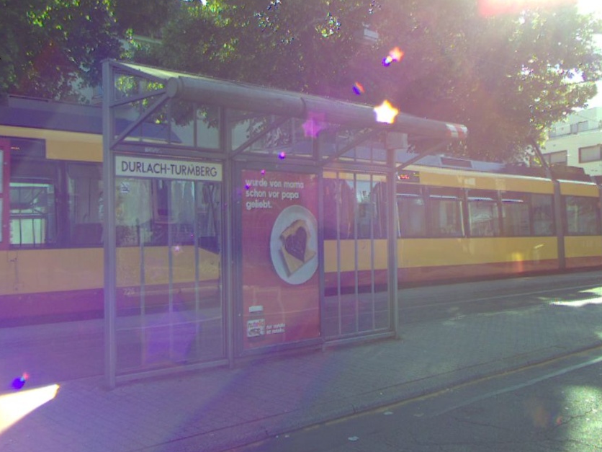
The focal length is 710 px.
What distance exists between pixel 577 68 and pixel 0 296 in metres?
25.2

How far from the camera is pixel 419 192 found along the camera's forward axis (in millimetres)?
17569

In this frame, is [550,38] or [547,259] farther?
[550,38]

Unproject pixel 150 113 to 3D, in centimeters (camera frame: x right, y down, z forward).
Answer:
(-122, -88, 566)

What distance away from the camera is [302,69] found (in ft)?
76.8

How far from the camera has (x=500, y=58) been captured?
88.7 ft

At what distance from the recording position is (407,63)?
2530cm

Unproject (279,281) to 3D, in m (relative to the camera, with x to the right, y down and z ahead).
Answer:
(-0.24, 0.55, 7.40)

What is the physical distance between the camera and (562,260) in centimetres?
2308

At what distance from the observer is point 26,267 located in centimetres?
1006

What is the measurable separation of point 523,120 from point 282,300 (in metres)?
24.6

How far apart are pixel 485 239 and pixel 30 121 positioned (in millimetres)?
13096

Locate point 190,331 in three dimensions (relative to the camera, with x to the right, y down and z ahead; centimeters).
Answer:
(-156, 141, 992)

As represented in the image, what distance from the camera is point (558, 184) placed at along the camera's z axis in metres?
23.2

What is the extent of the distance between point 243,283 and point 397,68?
2022cm

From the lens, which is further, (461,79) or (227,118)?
(461,79)

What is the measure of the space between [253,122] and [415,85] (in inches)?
746

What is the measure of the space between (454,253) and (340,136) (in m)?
10.8

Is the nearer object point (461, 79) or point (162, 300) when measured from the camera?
point (162, 300)

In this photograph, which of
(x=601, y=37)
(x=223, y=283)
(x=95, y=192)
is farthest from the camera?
(x=601, y=37)

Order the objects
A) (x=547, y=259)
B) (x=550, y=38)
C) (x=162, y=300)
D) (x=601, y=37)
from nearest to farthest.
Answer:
(x=162, y=300) < (x=547, y=259) < (x=550, y=38) < (x=601, y=37)

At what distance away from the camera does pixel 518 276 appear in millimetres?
20299

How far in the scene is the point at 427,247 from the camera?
17694mm
